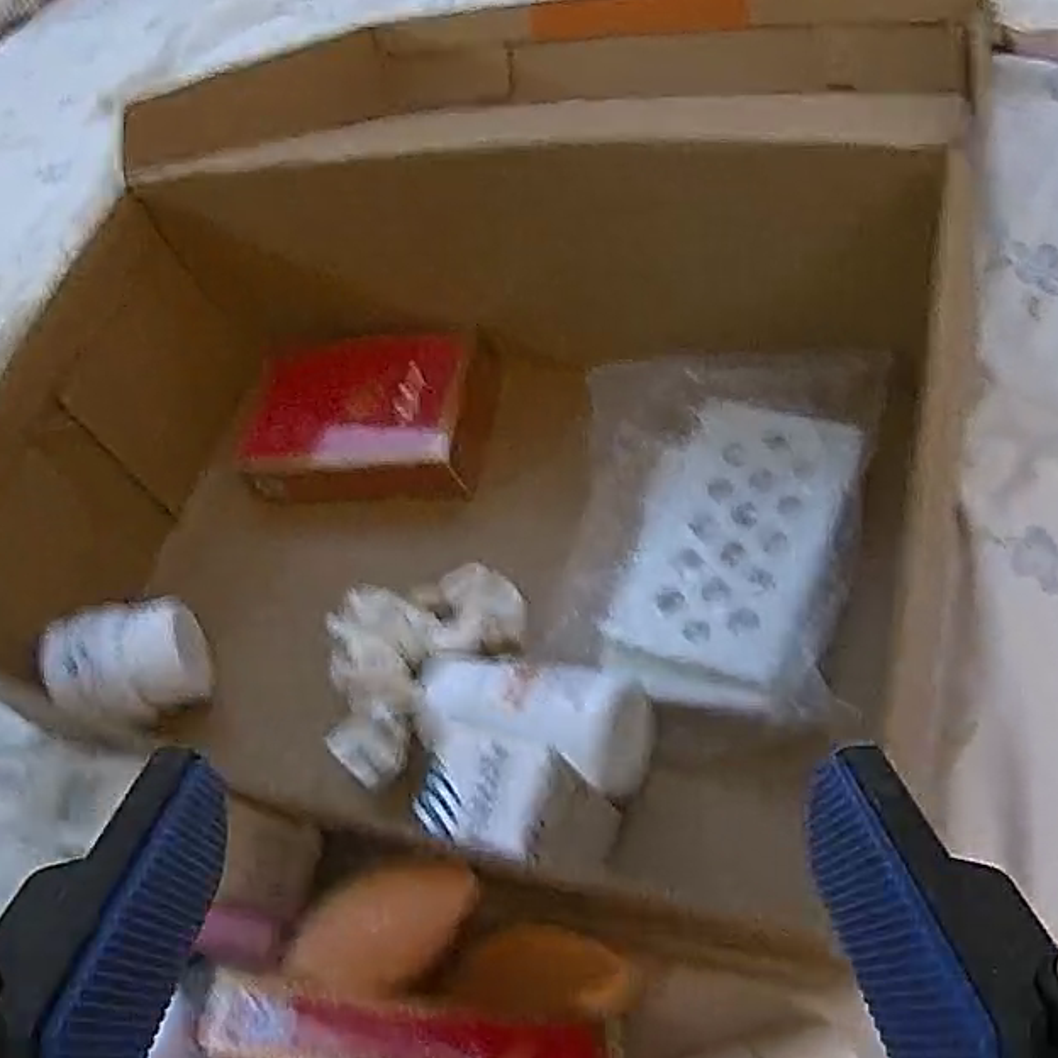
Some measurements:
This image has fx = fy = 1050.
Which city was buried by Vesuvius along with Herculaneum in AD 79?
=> Pompeii was buried along with Herculaneum.
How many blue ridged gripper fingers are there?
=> Two fingers
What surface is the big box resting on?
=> A pale patterned cloth
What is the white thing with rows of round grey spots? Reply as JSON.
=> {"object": "white tray or pack in a clear plastic bag"}
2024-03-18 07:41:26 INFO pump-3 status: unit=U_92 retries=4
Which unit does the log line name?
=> The log line names unit U_92.
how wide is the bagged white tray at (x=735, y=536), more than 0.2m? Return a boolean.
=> false
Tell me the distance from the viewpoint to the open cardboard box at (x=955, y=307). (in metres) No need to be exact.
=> The open cardboard box at (x=955, y=307) lies at roughly 0.21m from the camera.
